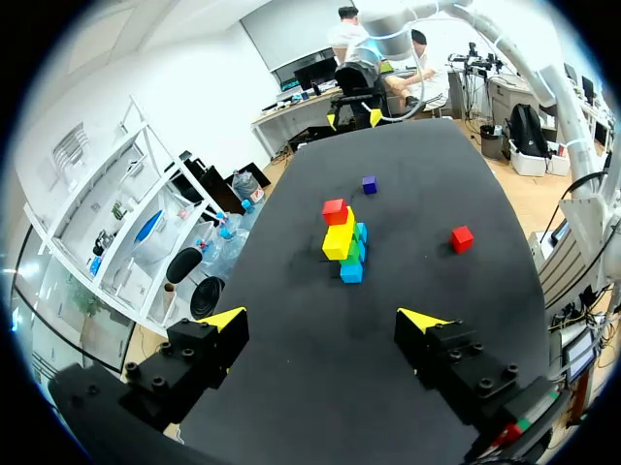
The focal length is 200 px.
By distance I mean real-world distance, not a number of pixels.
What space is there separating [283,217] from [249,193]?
1717mm

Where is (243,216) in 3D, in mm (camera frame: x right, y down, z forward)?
(-601, -160, 1512)

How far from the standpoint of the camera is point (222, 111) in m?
2.078

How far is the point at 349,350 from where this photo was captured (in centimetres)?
27.4

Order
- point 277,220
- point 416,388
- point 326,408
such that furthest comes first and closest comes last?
point 277,220
point 326,408
point 416,388

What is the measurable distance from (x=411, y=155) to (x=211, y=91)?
8.778 feet

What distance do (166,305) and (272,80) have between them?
11.690 feet

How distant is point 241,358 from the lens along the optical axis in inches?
12.77

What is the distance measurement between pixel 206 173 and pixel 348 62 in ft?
5.809

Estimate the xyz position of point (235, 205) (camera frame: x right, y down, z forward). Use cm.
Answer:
(-87.0, -31.9, 195.6)

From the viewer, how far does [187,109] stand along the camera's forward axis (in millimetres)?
1648

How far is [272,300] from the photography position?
0.393 metres

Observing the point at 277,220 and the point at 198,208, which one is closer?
the point at 277,220

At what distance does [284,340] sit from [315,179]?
477 millimetres

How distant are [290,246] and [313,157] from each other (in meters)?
0.432

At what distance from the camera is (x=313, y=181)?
2.052 feet

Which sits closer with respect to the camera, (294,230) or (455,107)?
(294,230)

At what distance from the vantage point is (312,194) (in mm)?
579

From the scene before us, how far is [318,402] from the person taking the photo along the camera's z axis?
0.231 metres

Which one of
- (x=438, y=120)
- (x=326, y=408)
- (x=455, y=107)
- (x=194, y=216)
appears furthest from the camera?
(x=455, y=107)

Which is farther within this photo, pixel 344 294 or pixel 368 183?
pixel 368 183

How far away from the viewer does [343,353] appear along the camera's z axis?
27.5 cm

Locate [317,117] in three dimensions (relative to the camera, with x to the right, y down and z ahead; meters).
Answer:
(-0.039, -1.969, 2.962)
